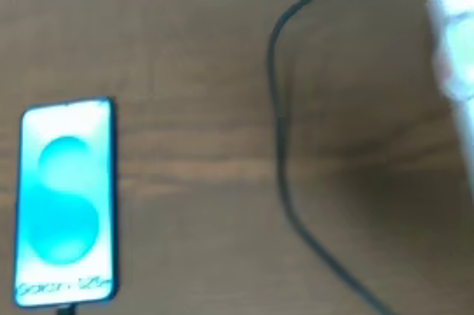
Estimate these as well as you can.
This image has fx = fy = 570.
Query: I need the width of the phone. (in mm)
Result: 73 mm
